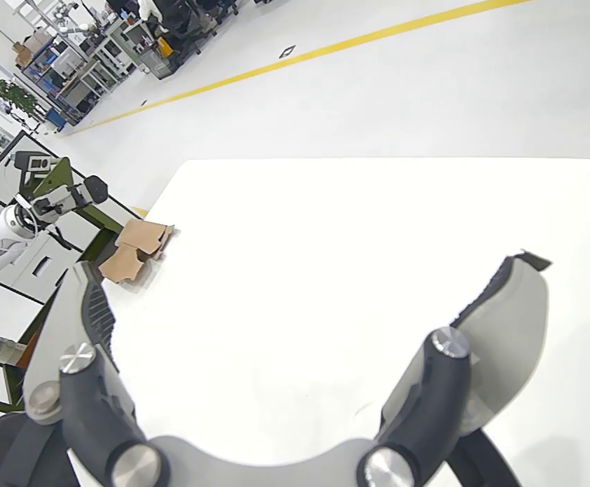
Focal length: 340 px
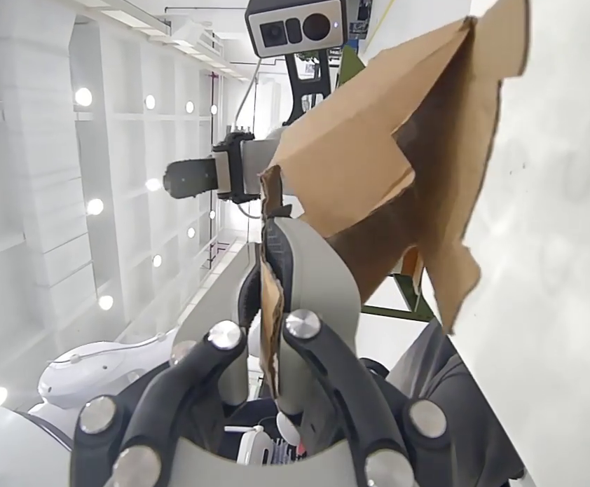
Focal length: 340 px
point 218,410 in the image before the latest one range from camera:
40.0 cm
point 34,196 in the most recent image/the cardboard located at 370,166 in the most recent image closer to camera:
the cardboard located at 370,166 in the most recent image
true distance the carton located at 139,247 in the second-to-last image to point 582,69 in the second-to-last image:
149.9 cm
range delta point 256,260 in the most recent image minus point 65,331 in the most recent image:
-381.0 cm
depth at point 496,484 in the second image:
56.1 cm
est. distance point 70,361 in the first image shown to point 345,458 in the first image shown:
6.5 cm
